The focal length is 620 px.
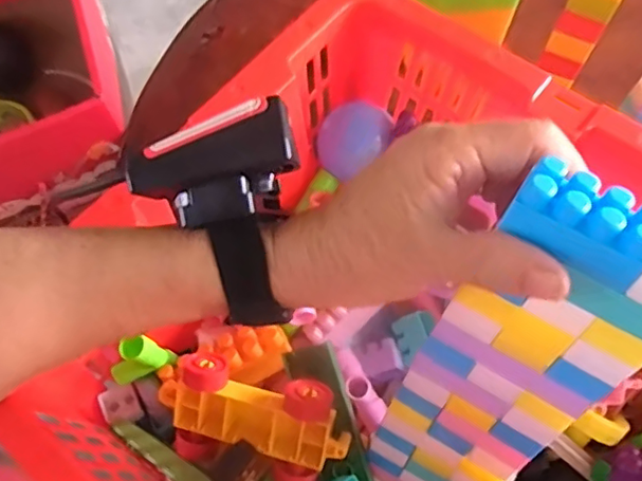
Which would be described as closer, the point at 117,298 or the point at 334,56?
the point at 117,298

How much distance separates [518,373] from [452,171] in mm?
99

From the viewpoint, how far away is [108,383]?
40.9 centimetres

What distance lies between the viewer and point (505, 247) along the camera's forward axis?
0.718 ft

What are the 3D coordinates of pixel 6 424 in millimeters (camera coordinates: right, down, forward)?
(-148, 87, 277)

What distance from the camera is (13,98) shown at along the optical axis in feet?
2.280

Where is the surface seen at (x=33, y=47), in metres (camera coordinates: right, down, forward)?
(-0.327, -0.218, 0.705)

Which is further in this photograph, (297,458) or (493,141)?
(297,458)

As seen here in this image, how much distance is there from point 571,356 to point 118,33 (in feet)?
4.324

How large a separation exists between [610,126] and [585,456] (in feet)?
0.659

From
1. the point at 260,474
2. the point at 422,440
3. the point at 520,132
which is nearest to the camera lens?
the point at 520,132

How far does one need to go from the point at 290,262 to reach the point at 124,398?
0.738ft

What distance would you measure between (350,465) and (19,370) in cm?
20.5

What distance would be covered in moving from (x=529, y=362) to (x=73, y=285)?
0.193 metres

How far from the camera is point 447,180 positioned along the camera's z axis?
238 millimetres

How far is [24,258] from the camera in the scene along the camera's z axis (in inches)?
10.01

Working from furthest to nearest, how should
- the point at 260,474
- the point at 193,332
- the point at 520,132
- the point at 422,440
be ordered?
1. the point at 193,332
2. the point at 260,474
3. the point at 422,440
4. the point at 520,132

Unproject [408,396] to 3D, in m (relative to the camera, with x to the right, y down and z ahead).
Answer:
(0.045, 0.082, 0.323)

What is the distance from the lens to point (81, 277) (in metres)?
0.253

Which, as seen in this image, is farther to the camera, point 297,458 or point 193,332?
point 193,332

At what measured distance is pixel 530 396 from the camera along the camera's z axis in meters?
0.280

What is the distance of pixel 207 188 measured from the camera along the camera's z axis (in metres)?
0.253

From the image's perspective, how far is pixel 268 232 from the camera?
0.866 ft
